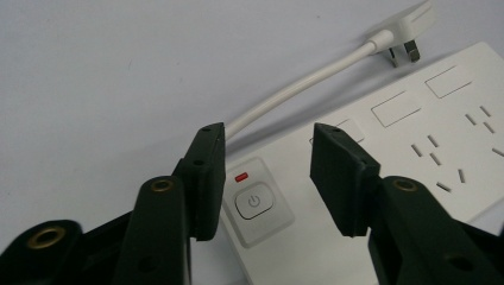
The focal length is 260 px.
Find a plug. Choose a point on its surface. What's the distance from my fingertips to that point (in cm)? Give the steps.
Where the fingertips would meet: at (275, 157), depth ≈ 11.2 cm
Plug: at (411, 20), depth ≈ 16.5 cm
Forward = object depth − fingertip depth = 16.5 − 11.2 = 5.3 cm
Right of the fingertips ≈ 9.3 cm
Down from the fingertips ≈ -8.5 cm
Total distance = √(forward² + right² + down²) = √(5.3² + 9.3² + (-8.5)²) = 13.7 cm
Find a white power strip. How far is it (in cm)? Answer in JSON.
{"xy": [426, 124], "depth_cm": 15.0}
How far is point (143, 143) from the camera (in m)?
0.164
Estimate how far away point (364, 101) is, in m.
0.154
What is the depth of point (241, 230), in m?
0.124
